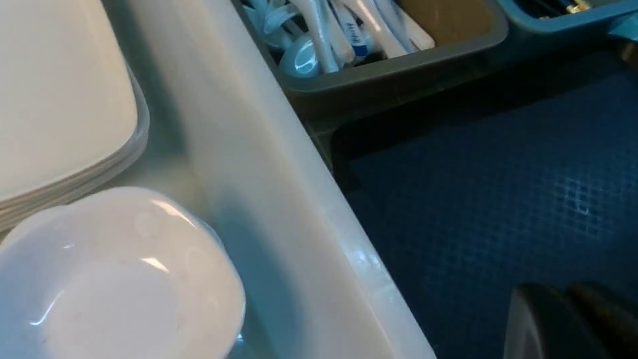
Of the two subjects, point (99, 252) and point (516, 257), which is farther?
point (516, 257)

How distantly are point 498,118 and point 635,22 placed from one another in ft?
0.891

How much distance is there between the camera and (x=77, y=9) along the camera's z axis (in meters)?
0.466

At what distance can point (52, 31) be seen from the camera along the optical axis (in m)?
0.456

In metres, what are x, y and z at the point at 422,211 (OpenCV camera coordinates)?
(0.087, 0.027, 0.510)

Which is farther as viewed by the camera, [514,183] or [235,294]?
[514,183]

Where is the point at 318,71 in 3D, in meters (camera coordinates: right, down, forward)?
(-0.001, -0.093, 0.522)

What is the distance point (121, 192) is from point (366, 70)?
0.673 feet

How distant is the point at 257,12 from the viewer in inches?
21.48

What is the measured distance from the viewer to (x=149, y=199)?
345 millimetres

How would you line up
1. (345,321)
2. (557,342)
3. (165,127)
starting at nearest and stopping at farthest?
(557,342) < (345,321) < (165,127)

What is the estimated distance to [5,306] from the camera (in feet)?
1.027

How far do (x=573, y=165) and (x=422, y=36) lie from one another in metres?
0.187

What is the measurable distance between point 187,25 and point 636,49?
49.8 centimetres

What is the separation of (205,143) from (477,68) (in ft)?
0.985

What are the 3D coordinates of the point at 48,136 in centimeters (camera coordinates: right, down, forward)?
(-18.1, -2.9, 41.1)

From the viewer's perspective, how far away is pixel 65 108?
425 mm

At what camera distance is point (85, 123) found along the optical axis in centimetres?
41.9

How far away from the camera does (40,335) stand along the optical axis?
0.319 meters

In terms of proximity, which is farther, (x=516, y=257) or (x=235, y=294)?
(x=516, y=257)

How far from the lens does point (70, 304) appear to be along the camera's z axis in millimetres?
334

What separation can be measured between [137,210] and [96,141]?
9.3 centimetres

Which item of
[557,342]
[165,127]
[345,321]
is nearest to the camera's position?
[557,342]
